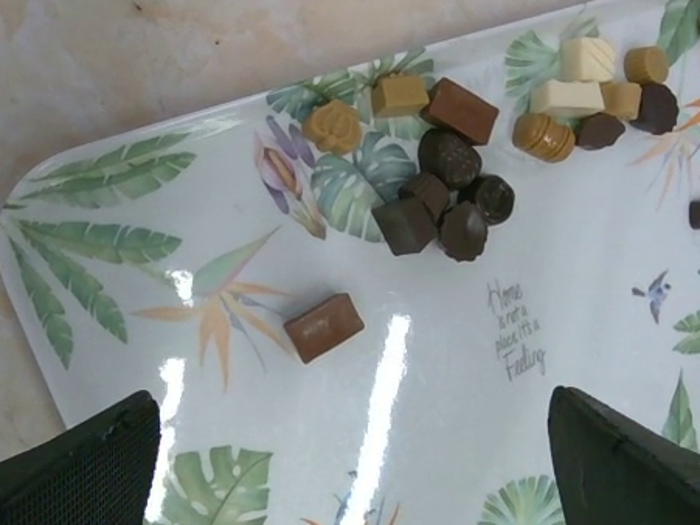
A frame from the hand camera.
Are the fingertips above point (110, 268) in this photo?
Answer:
No
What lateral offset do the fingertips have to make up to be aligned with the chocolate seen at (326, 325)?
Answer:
Left by 13 millimeters
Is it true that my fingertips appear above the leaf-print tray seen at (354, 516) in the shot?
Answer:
Yes
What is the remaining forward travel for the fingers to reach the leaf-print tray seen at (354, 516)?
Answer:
70 millimeters
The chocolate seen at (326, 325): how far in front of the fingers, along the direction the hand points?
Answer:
125 millimeters
